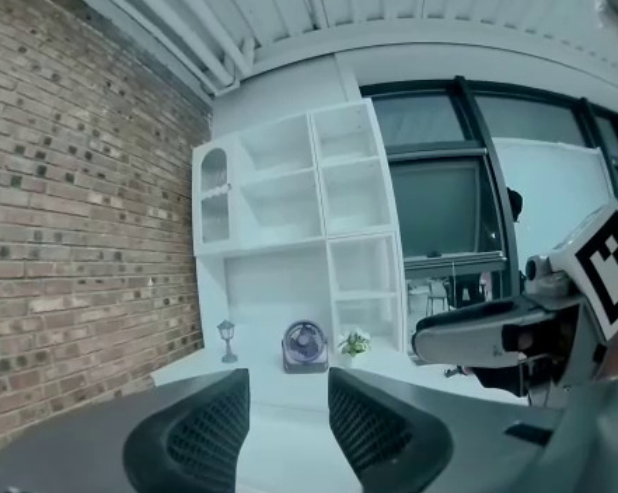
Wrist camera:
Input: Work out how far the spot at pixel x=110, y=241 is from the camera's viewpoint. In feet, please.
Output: Approximately 2.2 ft.
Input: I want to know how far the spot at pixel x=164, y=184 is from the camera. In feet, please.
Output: Estimated at 3.3 ft.
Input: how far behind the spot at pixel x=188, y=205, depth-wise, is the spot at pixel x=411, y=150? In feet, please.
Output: Estimated 0.7 ft.
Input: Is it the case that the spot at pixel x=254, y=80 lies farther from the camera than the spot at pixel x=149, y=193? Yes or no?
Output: yes
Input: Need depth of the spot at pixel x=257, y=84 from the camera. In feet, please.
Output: The spot at pixel x=257, y=84 sits about 4.8 ft away.
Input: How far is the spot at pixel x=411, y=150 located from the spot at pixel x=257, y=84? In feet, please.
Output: About 4.2 ft, straight-line.
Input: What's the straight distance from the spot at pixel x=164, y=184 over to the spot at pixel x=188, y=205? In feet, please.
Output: Roughly 0.7 ft in a straight line.
